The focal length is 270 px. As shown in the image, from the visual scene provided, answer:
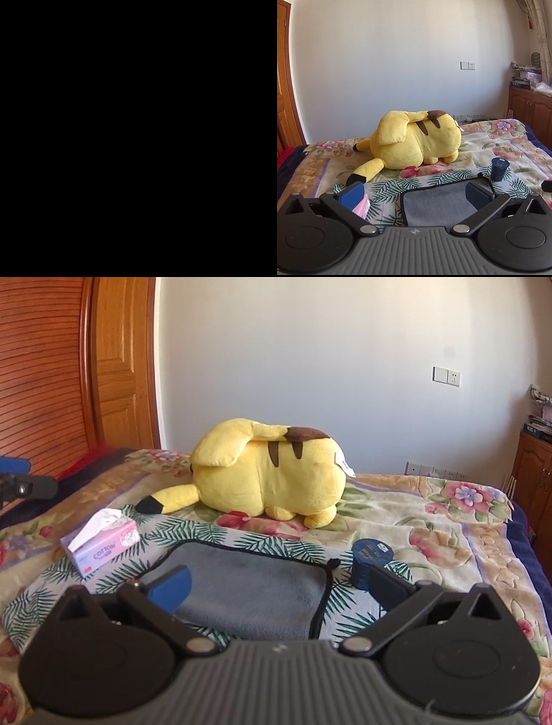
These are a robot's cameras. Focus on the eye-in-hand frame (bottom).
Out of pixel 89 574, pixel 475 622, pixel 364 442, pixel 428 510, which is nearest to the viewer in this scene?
pixel 475 622

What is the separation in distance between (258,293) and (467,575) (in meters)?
1.65

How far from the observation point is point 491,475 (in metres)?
1.22

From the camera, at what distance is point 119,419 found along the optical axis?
1.40 metres

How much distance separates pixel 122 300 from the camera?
3.581 feet

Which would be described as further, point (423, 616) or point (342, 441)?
point (342, 441)

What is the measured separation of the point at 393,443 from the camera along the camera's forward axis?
138.5 centimetres

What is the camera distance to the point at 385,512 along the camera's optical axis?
2.101 feet

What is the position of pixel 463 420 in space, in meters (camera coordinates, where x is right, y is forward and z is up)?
(1.044, 1.173, 0.455)

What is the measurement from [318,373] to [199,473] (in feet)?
3.50

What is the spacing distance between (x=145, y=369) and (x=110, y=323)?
0.46 metres

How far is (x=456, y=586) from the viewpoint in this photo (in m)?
0.40

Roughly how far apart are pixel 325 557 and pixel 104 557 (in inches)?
16.11

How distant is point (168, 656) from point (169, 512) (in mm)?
598

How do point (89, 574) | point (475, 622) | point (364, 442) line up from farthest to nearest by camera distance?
point (364, 442) → point (89, 574) → point (475, 622)

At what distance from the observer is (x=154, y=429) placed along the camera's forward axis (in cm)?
172.9

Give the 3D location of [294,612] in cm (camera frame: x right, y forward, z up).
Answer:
(2.6, 33.8, -15.0)

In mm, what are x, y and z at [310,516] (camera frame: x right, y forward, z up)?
(78, 600, -35)

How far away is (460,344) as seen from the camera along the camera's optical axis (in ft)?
3.26

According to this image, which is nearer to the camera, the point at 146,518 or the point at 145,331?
the point at 146,518

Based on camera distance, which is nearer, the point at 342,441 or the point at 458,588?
the point at 458,588

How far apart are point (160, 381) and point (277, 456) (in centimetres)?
155.0

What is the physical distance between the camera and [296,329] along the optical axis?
1.27 m
